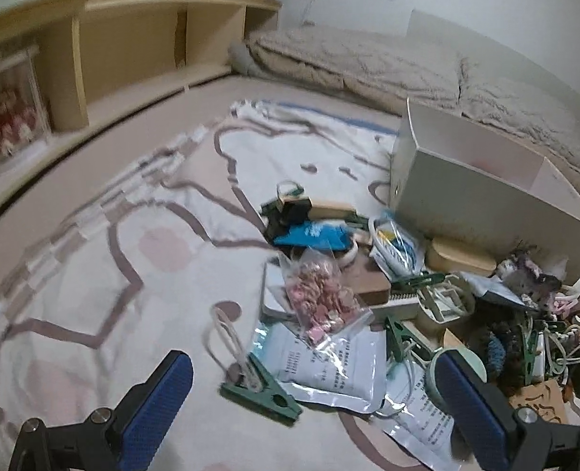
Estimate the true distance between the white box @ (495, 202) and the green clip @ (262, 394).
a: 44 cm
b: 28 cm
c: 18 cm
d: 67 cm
b: 28 cm
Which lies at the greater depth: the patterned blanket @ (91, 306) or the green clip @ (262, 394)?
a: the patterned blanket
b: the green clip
a: the patterned blanket
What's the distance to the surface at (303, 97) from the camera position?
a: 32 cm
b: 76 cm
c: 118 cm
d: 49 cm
b: 76 cm
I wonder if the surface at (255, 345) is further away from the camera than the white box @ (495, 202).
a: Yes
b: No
b: No
